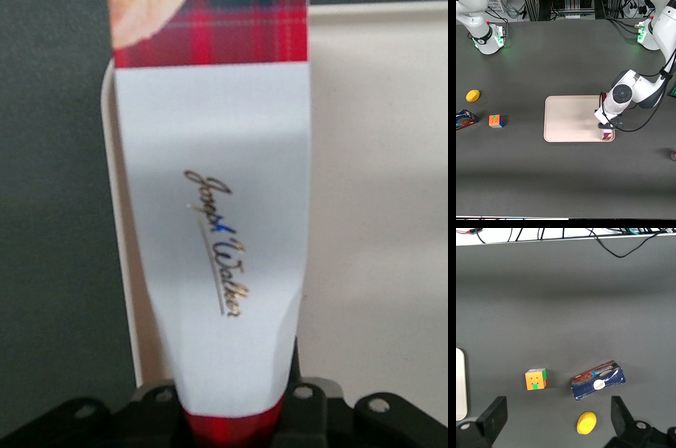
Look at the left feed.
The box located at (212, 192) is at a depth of 8.8 cm.
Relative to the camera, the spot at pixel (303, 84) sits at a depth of 8.1 cm.
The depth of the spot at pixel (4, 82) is 18.7 cm.
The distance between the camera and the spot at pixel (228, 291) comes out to 9.5 cm.
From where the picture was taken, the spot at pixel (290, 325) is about 10.0 cm away.
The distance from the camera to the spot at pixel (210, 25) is 7.9 cm.
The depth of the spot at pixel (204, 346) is 10.0 cm.
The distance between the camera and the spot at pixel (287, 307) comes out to 9.6 cm.
